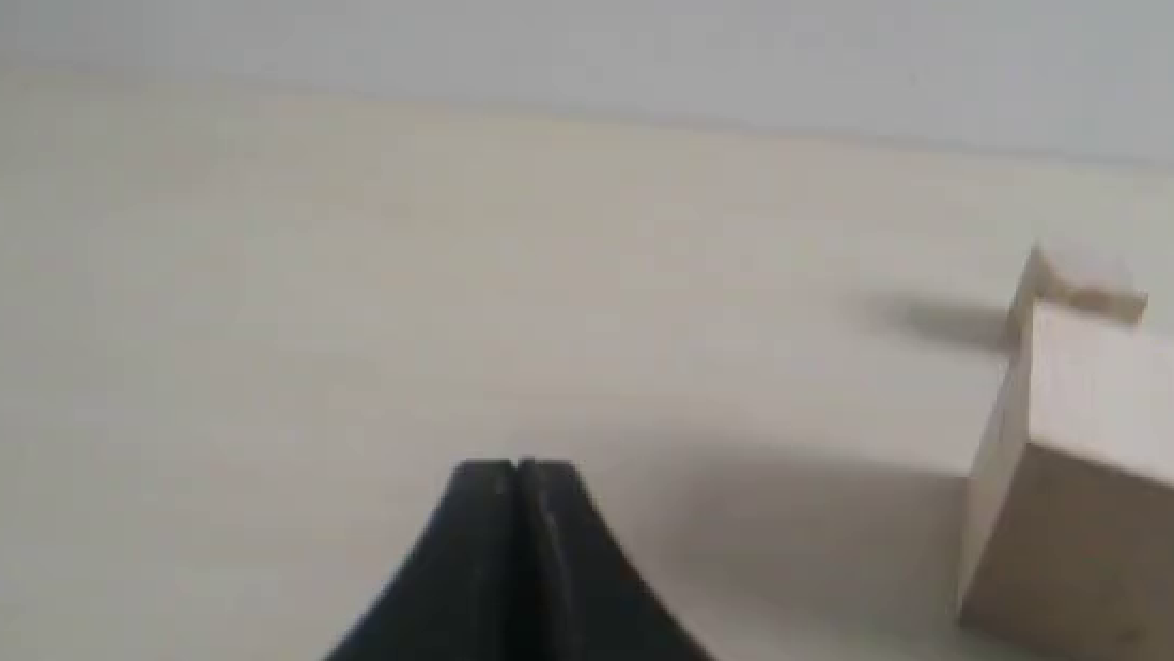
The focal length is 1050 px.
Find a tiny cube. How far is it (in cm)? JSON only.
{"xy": [1074, 287], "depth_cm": 47.6}
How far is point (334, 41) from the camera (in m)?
0.672
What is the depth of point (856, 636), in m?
0.350
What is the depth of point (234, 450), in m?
0.404
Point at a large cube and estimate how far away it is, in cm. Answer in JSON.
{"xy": [1095, 499], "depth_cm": 31.5}
